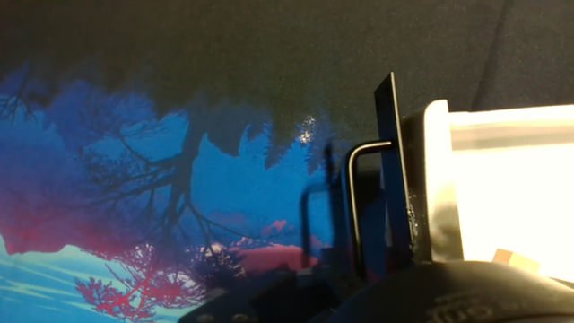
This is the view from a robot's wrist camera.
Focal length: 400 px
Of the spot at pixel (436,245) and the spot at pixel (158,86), the spot at pixel (436,245) is higher.
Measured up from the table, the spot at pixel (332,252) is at 0.0 cm.
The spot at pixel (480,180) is 10.3 cm above the table.
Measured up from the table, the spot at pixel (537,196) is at 10.3 cm.
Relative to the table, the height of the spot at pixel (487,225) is 10.3 cm.
